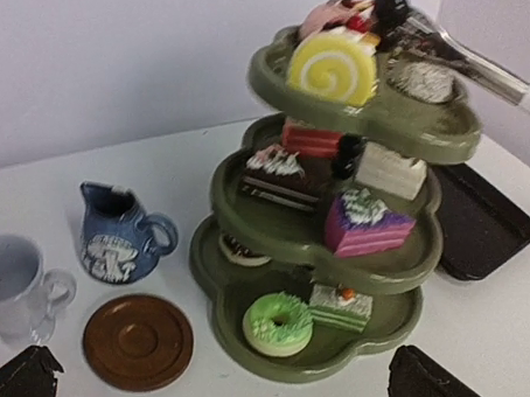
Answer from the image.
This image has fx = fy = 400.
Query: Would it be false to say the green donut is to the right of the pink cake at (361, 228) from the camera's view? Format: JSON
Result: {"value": "yes"}
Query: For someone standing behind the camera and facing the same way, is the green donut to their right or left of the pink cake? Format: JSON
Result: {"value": "left"}
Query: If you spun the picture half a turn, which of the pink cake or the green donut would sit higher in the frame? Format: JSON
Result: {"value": "the green donut"}
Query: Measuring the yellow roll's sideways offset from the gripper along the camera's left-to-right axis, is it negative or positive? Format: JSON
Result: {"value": "positive"}
